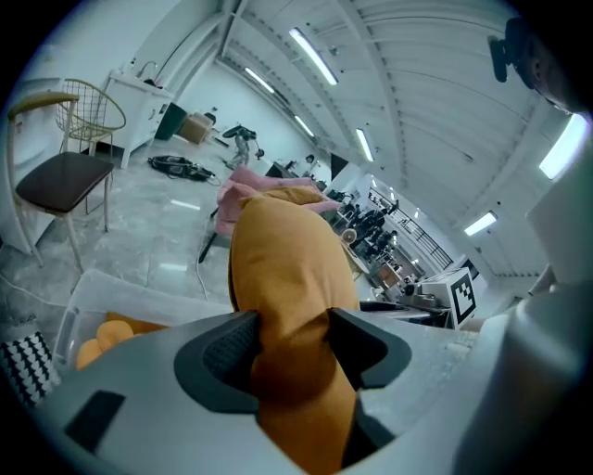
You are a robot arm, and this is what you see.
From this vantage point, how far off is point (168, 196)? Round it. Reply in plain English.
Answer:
Roughly 1.0 meters.
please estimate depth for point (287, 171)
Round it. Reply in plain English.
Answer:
Point (287, 171) sits about 2.2 meters away.
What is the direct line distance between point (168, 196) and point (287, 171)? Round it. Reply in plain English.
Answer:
My estimate is 1.7 meters.
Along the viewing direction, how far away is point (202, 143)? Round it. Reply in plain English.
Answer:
About 3.0 meters.
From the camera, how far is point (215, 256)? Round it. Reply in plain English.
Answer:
That's 1.0 meters.
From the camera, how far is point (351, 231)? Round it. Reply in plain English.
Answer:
2.5 meters from the camera.
